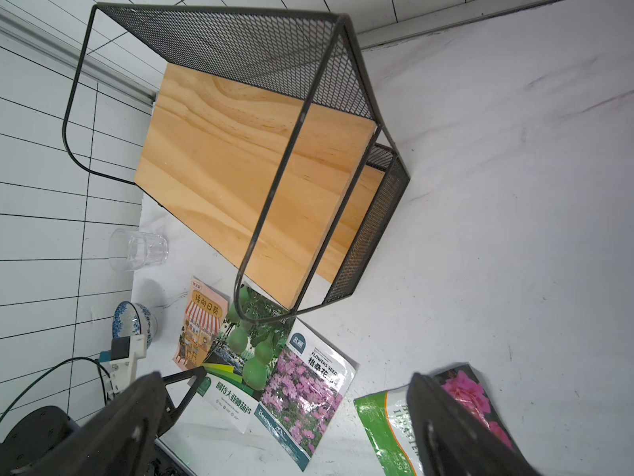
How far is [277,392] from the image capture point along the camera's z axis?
0.411 meters

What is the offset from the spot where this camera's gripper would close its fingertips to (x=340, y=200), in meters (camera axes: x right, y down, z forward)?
(0.028, -0.078, 0.113)

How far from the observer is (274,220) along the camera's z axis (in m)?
0.227

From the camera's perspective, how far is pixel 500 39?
315 millimetres

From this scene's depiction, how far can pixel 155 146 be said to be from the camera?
314 mm

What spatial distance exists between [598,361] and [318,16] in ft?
1.144

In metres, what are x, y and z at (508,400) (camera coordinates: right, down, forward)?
(0.190, 0.152, 0.294)

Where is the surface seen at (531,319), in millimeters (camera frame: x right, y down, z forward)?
(208, 75, 290)

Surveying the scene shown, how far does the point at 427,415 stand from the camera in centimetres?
8.8

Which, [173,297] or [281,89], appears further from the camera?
[173,297]

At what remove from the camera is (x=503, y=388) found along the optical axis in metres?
0.296

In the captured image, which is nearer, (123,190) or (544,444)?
(544,444)

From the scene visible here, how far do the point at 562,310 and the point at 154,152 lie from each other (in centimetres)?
46.6

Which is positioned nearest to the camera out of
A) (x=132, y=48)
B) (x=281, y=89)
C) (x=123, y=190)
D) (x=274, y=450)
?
(x=281, y=89)

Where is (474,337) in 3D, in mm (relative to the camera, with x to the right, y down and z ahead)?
(166, 99, 309)

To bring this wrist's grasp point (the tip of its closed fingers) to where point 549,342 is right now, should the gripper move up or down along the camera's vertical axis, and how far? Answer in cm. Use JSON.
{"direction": "down", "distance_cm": 4.3}

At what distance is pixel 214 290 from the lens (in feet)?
1.591

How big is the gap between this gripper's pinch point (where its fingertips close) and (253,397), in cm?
40.0

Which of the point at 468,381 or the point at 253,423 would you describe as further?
the point at 253,423

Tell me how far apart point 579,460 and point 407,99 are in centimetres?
37.9

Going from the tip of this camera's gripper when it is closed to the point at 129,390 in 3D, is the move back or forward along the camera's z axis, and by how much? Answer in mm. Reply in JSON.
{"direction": "back", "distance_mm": 19}

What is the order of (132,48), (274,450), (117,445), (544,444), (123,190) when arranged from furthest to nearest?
(123,190) → (132,48) → (274,450) → (544,444) → (117,445)

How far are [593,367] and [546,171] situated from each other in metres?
0.172

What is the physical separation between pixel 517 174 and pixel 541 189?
2.5 cm

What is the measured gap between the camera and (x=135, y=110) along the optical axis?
636 mm

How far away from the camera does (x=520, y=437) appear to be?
0.288 metres

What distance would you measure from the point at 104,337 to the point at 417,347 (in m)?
0.734
